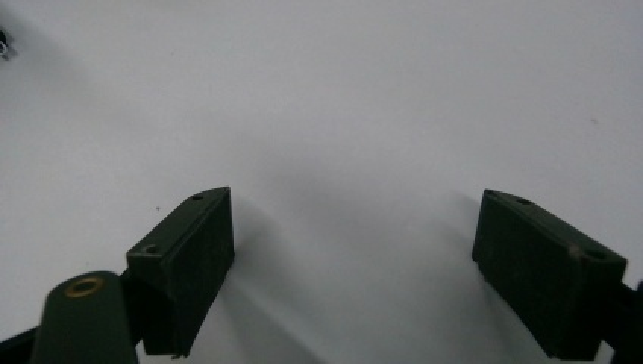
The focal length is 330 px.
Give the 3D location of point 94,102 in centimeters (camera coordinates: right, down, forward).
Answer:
(-9.3, -3.3, 13.4)

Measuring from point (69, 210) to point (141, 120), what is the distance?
0.041m

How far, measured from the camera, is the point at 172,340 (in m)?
0.061

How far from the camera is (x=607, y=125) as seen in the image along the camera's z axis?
0.125 meters

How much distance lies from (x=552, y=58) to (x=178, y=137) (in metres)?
0.162

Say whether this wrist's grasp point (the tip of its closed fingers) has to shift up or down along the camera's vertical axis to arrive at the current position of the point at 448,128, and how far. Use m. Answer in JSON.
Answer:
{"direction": "up", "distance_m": 0.027}

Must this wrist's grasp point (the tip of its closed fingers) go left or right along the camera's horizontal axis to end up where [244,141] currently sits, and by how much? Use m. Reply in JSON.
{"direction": "left", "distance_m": 0.037}

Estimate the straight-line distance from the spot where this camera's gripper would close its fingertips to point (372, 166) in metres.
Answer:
0.016

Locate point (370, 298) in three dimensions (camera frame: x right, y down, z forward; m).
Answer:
(0.014, 0.034, 0.096)

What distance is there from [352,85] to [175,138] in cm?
7.3

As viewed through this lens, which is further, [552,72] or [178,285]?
[552,72]

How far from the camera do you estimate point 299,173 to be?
11.6 centimetres

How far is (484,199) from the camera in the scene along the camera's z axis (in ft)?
0.261

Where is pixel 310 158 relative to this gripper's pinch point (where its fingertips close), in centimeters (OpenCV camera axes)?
(-1.3, -1.5, 0.7)

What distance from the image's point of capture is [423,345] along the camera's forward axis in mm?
89

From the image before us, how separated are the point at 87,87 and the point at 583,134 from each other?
0.200 metres

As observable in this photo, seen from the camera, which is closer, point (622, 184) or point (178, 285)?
point (178, 285)

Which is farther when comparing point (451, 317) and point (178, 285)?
point (451, 317)

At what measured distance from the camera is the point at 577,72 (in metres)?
0.139

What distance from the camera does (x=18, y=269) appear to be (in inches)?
3.96

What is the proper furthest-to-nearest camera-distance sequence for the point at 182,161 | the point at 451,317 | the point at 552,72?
the point at 552,72, the point at 182,161, the point at 451,317

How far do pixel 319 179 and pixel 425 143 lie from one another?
0.042 m

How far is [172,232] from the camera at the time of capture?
2.56 inches

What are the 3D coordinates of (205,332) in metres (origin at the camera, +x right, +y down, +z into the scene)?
(-0.032, 0.042, 0.092)

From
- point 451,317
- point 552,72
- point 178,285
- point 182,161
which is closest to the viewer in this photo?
point 178,285

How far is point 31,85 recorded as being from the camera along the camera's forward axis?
139 millimetres

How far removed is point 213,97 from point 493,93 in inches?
4.52
